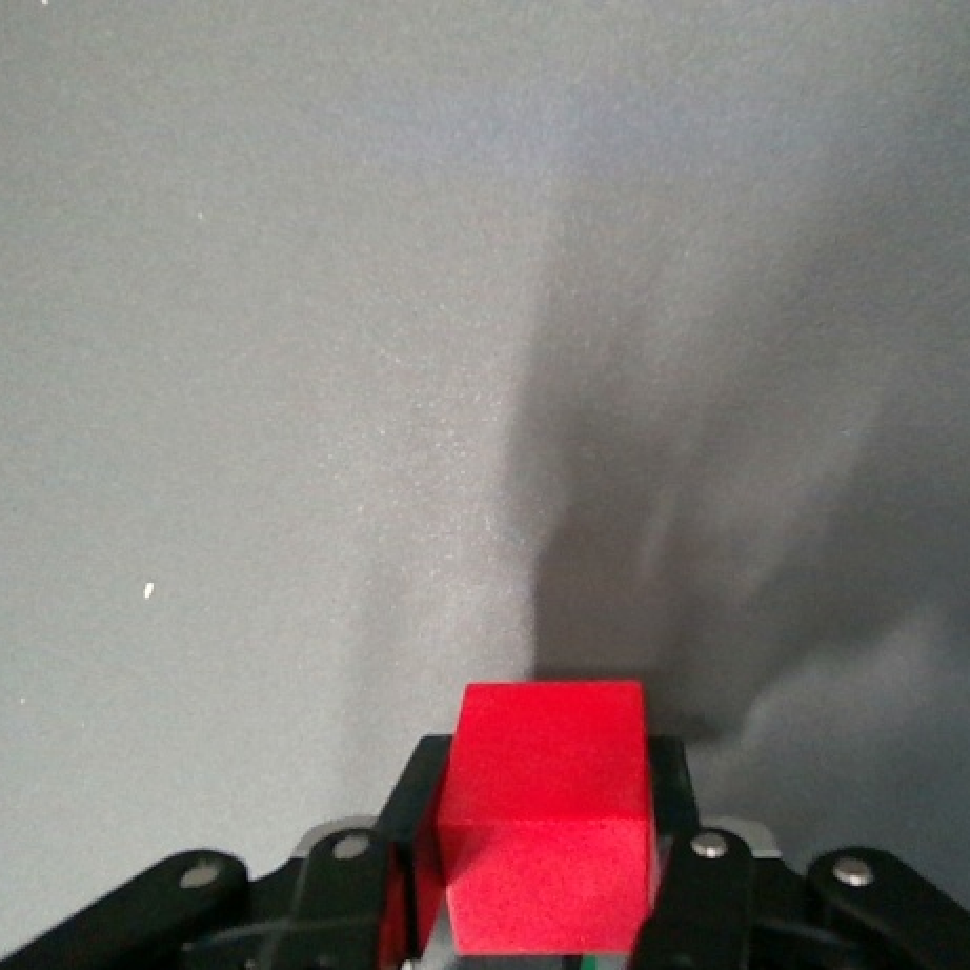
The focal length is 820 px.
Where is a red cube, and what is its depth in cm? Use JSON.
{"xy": [546, 815], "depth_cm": 13.1}
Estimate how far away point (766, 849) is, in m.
0.124
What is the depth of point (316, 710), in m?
0.195
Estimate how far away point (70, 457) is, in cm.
18.1
